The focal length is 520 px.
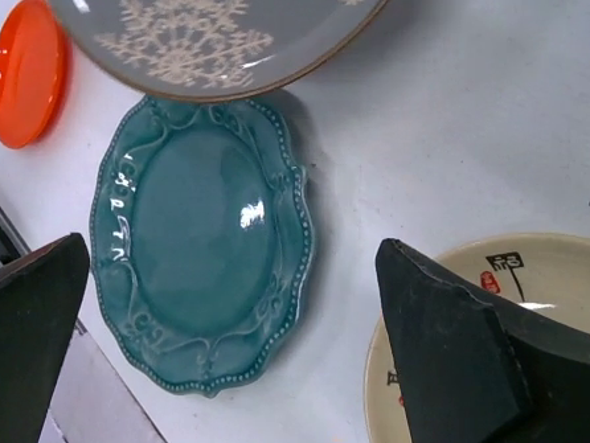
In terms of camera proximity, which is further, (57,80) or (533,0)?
(57,80)

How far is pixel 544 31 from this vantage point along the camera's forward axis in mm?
221

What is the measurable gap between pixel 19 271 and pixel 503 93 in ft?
0.678

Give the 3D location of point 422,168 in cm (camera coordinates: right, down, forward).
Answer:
(6.1, -2.6, 25.4)

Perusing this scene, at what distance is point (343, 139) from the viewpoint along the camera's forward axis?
281 millimetres

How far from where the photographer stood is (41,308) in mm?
115

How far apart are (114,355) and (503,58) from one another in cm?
34.2

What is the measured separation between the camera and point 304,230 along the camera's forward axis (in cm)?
27.0

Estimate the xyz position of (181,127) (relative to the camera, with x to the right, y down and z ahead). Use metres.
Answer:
(-0.077, -0.064, 0.345)

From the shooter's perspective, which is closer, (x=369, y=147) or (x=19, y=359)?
(x=19, y=359)

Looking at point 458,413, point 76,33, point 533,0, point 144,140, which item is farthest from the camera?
point 144,140

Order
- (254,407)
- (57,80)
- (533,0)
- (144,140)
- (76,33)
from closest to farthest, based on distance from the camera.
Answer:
(533,0)
(76,33)
(254,407)
(144,140)
(57,80)

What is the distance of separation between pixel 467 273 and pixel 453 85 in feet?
0.285

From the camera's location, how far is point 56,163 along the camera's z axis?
1.538 ft

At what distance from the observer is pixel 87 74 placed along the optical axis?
1.442ft

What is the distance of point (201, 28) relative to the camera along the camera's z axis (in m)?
0.236

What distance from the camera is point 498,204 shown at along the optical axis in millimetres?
233

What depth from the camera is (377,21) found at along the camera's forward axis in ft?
0.881

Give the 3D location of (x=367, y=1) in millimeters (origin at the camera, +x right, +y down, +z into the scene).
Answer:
(29, -87, 203)

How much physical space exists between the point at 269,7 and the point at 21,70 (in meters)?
0.399

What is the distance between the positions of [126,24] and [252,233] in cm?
13.6

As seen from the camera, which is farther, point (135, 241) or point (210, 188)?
point (135, 241)

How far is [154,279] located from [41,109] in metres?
0.230
